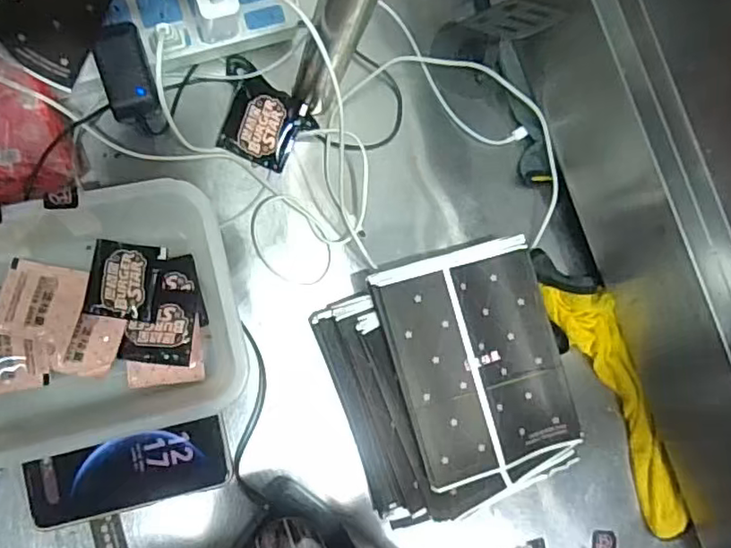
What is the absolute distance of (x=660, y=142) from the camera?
471mm

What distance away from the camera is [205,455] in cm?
48.4

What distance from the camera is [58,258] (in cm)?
48.8

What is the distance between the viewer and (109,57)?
458 millimetres

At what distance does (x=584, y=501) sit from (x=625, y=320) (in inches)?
6.87

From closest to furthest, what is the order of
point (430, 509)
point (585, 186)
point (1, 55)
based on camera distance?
point (1, 55), point (430, 509), point (585, 186)

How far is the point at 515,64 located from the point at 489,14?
62 mm

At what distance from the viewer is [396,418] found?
51.1 cm

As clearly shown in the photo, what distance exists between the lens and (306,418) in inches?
28.21

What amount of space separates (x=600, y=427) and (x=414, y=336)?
0.217m

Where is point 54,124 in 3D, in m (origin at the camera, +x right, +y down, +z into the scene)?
(-0.246, -0.118, 0.461)

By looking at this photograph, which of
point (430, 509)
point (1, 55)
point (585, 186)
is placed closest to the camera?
point (1, 55)

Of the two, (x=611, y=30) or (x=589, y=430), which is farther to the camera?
(x=589, y=430)

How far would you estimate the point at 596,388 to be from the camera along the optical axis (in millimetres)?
586

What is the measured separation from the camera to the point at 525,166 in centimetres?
58.5

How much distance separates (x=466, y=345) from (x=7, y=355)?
375 mm

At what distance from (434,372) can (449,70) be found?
29.4cm

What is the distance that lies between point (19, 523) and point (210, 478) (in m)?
0.156

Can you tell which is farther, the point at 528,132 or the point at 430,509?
the point at 528,132

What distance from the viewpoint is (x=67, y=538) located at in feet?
1.552

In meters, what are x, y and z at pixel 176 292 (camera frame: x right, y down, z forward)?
(-0.160, 0.016, 0.499)

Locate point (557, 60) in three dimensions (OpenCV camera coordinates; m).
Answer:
(0.172, -0.192, 0.558)

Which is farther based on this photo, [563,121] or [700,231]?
[563,121]
